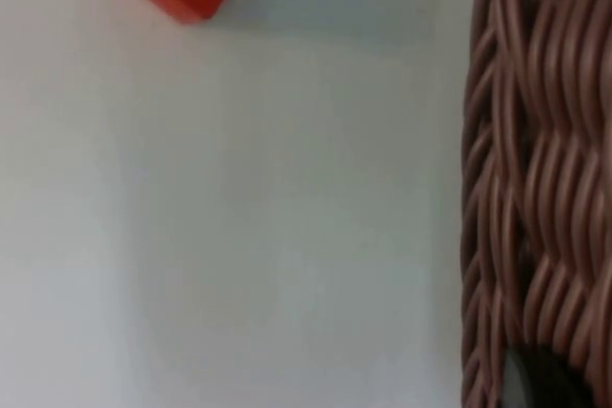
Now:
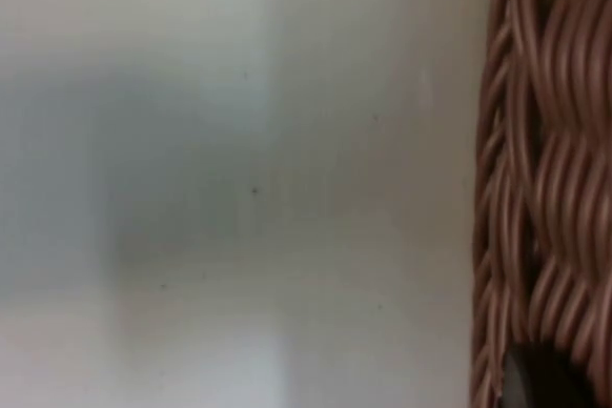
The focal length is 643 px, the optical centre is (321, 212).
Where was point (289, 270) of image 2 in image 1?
[397, 72]
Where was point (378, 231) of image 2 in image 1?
[446, 62]
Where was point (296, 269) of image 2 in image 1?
[400, 72]
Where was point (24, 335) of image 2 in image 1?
[268, 69]
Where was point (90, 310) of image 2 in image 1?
[299, 65]
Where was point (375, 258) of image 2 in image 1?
[443, 78]
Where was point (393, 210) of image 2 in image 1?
[455, 52]
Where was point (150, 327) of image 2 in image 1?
[325, 84]
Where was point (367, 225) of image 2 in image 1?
[440, 57]
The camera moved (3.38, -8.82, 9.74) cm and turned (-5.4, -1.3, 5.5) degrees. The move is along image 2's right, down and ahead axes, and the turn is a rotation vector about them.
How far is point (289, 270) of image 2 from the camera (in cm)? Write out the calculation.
Same point in image 1: (397, 72)
Lens distortion: small
Corrected for the turn = (397, 72) rotated by (5.4, 1.3, -5.5) degrees = (397, -1)
Disparity in y = -1 - 270 = -271 px
Pixels from centre = -1 - 212 = -213 px
Depth = (focal length * move down - pixels from centre * move ahead) / disparity = (643 * (-8.82) - (-213) * 9.74) / (-271) = (-5671.26 - (-2074.62)) / (-271) = -3596.64 / (-271) = 13.3 cm
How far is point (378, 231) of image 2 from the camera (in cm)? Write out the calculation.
Same point in image 1: (446, 62)
Lens distortion: small
Corrected for the turn = (446, 62) rotated by (5.4, 1.3, -5.5) degrees = (446, -17)
Disparity in y = -17 - 231 = -248 px
Pixels from centre = -17 - 212 = -229 px
Depth = (focal length * move down - pixels from centre * move ahead) / disparity = (643 * (-8.82) - (-229) * 9.74) / (-248) = (-5671.26 - (-2230.46)) / (-248) = -3440.8 / (-248) = 13.9 cm
